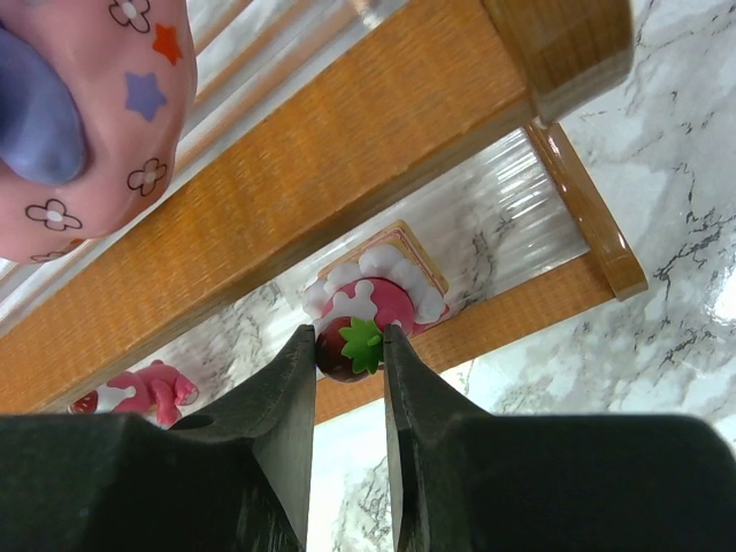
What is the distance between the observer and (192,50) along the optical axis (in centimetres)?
7.0

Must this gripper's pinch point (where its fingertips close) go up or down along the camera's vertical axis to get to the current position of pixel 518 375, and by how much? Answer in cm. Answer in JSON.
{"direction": "down", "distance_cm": 2.5}

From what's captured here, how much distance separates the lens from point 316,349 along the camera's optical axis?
0.145m

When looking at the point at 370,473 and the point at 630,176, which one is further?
the point at 370,473

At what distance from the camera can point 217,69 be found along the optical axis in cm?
26.7

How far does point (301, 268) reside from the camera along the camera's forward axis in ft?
0.830

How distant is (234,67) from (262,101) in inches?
1.20

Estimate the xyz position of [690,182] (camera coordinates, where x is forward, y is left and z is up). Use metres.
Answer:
(0.176, -0.126, 0.038)

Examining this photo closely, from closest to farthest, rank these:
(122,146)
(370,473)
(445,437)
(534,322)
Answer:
(445,437), (122,146), (534,322), (370,473)

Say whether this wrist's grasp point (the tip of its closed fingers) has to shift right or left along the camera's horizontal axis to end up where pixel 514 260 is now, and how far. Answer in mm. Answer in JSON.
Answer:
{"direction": "right", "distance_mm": 71}

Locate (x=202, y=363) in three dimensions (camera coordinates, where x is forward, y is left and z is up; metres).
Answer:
(0.288, 0.108, -0.055)

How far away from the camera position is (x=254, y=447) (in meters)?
0.064

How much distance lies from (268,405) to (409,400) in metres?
0.027

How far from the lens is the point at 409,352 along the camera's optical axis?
0.117 metres

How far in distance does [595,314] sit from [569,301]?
0.027 metres

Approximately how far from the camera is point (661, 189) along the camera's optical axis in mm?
180

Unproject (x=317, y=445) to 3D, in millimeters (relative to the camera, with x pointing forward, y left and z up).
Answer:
(257, 30, -96)

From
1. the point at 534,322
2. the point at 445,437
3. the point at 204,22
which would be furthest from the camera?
the point at 204,22

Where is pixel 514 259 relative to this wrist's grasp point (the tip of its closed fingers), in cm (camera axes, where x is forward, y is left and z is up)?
(5.6, -7.1, 2.8)

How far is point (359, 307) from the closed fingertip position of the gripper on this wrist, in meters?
0.011

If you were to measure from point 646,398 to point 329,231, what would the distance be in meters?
0.180

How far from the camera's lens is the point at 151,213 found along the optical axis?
78mm

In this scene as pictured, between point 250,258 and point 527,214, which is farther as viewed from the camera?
point 527,214

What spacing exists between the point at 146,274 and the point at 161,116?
29 mm

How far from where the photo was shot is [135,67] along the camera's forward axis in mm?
60

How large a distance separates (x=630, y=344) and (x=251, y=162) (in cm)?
18.1
